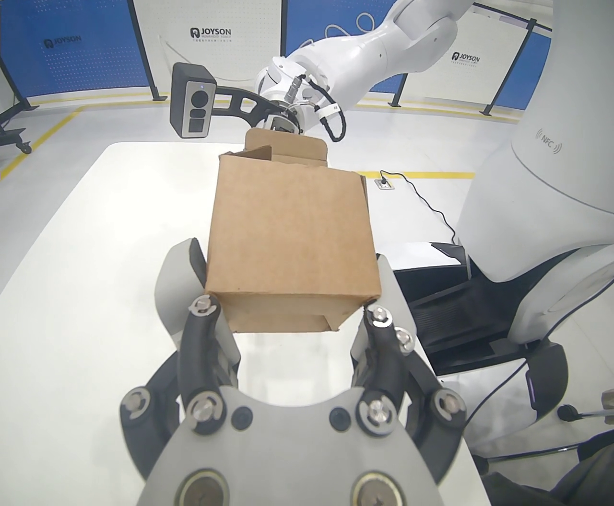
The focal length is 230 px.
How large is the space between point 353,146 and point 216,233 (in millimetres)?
2316

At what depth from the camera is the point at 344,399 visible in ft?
0.199

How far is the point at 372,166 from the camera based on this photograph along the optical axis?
1.888 meters

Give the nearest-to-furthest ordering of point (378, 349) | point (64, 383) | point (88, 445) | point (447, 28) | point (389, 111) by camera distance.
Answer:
point (378, 349) → point (88, 445) → point (64, 383) → point (447, 28) → point (389, 111)

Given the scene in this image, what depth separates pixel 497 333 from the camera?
59.2cm

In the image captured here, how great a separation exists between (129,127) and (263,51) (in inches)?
62.67

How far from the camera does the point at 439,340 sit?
644mm

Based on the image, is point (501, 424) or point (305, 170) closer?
point (305, 170)

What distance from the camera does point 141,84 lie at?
2.421 metres

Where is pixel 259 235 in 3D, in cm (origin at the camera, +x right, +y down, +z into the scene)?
(-1.5, -1.0, 9.8)

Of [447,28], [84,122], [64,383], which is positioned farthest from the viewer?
[84,122]

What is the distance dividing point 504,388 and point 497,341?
229 millimetres

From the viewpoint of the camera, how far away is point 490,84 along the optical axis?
2885 mm

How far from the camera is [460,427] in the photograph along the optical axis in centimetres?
6.2

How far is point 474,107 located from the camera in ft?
10.441

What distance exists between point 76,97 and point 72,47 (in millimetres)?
535

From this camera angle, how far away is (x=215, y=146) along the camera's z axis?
2.067 feet

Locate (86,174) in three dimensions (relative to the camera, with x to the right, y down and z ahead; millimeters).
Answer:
(-471, -188, 494)

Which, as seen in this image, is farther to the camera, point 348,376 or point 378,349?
point 348,376

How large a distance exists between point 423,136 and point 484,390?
2653 mm

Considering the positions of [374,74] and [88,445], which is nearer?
[88,445]

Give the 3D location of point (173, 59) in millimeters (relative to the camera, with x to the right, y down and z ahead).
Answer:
(-1274, -2101, 2293)

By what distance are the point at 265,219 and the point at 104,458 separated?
291mm
